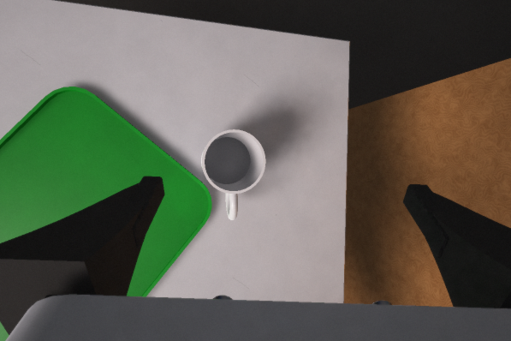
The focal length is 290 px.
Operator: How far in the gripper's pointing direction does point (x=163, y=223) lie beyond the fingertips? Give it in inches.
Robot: approximately 7.8 inches
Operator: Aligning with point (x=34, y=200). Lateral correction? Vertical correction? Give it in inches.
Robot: left by 11.5 inches, down by 6.6 inches
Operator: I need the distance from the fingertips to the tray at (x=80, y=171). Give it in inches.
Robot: approximately 14.0 inches
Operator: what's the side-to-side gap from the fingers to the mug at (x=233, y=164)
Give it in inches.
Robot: left by 2.0 inches
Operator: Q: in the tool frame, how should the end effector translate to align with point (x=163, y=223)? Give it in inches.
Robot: left by 5.6 inches, down by 8.4 inches
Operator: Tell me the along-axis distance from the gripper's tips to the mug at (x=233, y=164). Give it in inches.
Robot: approximately 10.1 inches
